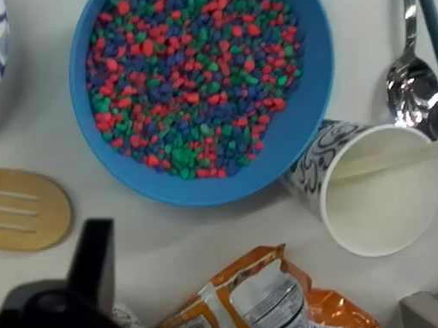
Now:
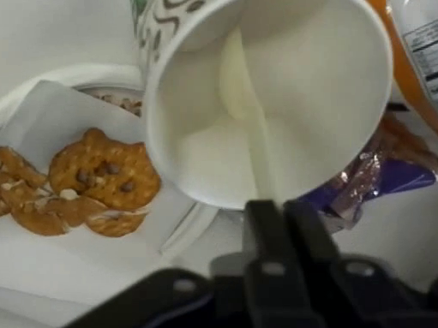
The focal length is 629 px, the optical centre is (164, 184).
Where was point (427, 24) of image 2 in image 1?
[253, 308]
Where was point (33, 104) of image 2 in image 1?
out of view
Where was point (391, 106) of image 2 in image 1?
out of view
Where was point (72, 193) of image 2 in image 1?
out of view
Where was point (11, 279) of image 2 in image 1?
out of view
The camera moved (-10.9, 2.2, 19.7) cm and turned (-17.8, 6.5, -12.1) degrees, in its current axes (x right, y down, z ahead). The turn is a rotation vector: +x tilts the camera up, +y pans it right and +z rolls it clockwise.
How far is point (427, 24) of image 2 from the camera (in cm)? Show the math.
Same point in image 1: (253, 308)
Lens distortion: small
Corrected for the turn = (253, 308) rotated by (17.8, -6.5, 12.1) degrees = (173, 120)
Disparity in x = 173 - 427 = -254 px
Pixels from centre = 173 - 164 = 9 px
Depth = (focal length * move right - pixels from centre * move ahead) / disparity = (629 * (-10.9) - 9 * 19.7) / (-254) = (-6856.1 - 177.3) / (-254) = -7033.4 / (-254) = 27.7 cm
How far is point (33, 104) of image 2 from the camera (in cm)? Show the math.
Same point in image 1: out of view, so can't triangulate
Estimated depth ≈ 29.9 cm
